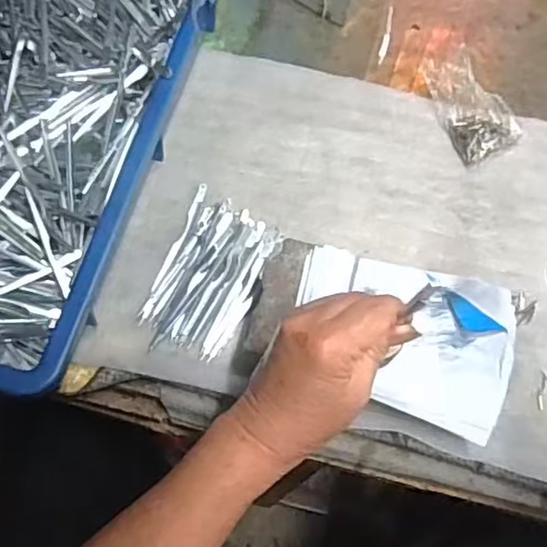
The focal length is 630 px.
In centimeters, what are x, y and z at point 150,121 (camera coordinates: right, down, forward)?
(-8.8, -10.7, 43.8)

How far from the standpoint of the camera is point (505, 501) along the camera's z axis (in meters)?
0.44

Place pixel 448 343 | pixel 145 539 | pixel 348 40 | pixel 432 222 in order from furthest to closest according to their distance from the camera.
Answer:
pixel 348 40, pixel 432 222, pixel 448 343, pixel 145 539

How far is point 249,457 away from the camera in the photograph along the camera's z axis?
333 millimetres

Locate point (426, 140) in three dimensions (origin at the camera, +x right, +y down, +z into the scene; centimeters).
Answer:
(12.6, -11.3, 54.2)

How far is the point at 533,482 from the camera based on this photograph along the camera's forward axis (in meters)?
0.43

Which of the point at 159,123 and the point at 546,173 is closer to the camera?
the point at 159,123

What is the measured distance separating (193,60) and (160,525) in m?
0.39

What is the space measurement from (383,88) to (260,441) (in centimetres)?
34.6

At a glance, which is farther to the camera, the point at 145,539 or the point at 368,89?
the point at 368,89

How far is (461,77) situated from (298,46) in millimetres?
145

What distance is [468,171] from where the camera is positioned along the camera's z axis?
1.751 feet

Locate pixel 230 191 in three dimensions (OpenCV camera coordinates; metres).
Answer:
(-0.036, -0.066, 0.505)

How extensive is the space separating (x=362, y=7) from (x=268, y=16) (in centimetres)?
9.1

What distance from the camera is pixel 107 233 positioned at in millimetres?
402

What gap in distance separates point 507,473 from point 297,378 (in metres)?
0.18

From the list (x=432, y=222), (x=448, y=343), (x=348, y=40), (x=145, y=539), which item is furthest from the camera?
(x=348, y=40)

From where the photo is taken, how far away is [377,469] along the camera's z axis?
1.451 feet

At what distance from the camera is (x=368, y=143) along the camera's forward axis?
53.4cm

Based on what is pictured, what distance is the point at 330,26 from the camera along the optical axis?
586mm

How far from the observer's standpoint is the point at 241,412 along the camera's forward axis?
35.0 cm

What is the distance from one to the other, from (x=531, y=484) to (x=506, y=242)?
179 millimetres
